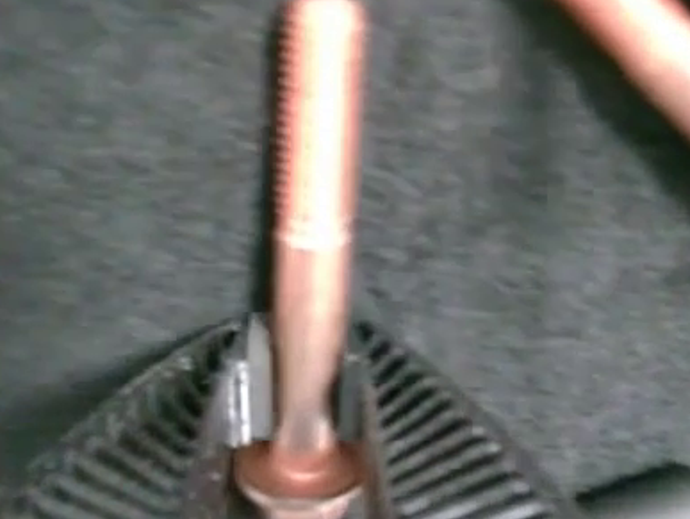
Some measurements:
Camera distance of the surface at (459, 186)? roughly 0.120 meters
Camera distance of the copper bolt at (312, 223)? roughly 0.114 meters
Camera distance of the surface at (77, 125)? roughly 0.111 meters
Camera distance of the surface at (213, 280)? roughly 0.122 meters
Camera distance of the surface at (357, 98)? roughly 0.112 meters
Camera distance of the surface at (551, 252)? roughly 0.125 meters
